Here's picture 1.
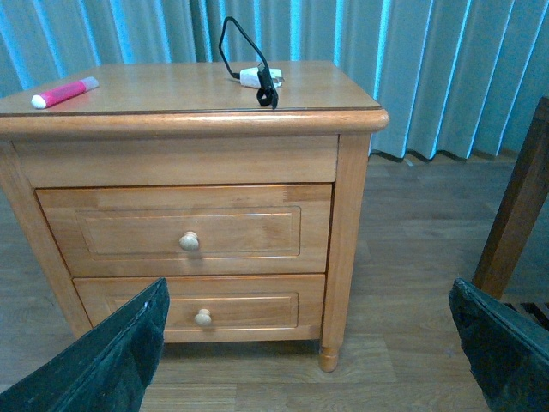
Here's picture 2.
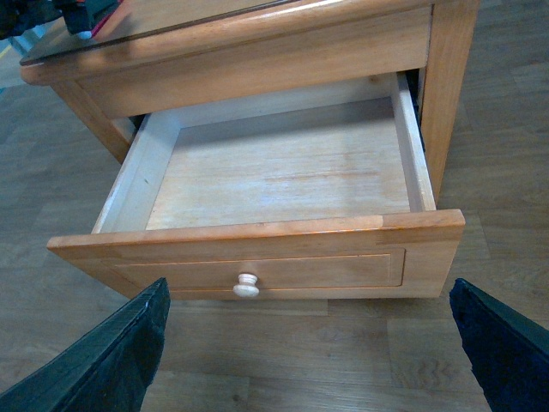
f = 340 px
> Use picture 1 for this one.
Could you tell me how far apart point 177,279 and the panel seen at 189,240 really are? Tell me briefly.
Roughly 9.1 centimeters in a straight line.
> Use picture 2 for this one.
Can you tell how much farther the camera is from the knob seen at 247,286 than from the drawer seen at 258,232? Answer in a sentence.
I'd say 4.9 centimeters.
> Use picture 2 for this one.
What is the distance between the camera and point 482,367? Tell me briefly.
8.6 centimeters from the camera.
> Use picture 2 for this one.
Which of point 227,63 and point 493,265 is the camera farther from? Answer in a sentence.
I'd go with point 493,265.
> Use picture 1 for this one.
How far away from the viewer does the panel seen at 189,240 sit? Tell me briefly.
43.6 centimeters from the camera.
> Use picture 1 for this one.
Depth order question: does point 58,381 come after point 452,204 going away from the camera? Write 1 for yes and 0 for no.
0
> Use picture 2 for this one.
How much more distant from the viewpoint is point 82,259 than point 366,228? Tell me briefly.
Estimated 9.2 centimeters.
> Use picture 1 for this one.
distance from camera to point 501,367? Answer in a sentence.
Point 501,367 sits about 8.0 centimeters away.
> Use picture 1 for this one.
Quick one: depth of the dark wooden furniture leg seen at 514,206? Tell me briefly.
57.0 centimeters.
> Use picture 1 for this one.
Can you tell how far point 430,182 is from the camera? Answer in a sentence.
It's about 129.7 centimeters away.
